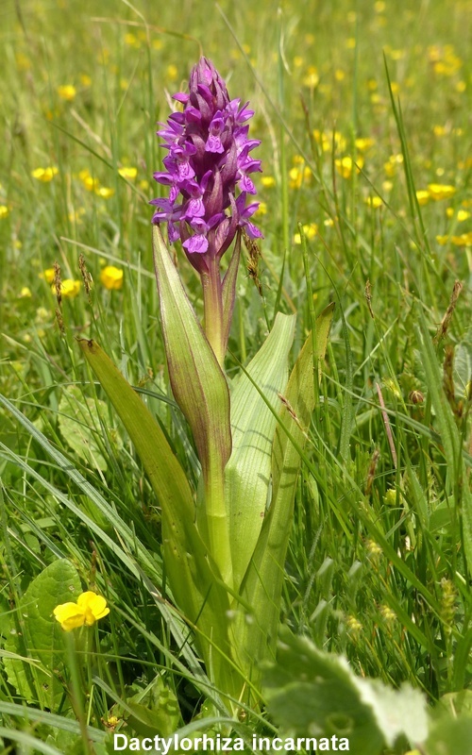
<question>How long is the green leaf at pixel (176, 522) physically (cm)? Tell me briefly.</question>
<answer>The span of the green leaf at pixel (176, 522) along its longest direction is 15.5 cm.</answer>
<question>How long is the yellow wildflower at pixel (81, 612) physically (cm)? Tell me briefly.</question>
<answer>The span of the yellow wildflower at pixel (81, 612) along its longest direction is 2.0 cm.</answer>
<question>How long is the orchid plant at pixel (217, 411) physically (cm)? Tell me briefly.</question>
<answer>The span of the orchid plant at pixel (217, 411) along its longest direction is 27.3 cm.</answer>
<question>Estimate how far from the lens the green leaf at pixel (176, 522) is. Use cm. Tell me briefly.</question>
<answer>From the lens, the green leaf at pixel (176, 522) is about 45.6 cm away.</answer>
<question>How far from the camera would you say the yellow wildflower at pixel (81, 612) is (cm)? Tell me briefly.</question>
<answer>The yellow wildflower at pixel (81, 612) lies at roughly 42.9 cm from the camera.</answer>
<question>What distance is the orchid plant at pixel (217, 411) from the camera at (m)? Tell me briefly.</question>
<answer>From the lens, the orchid plant at pixel (217, 411) is about 0.459 m away.</answer>
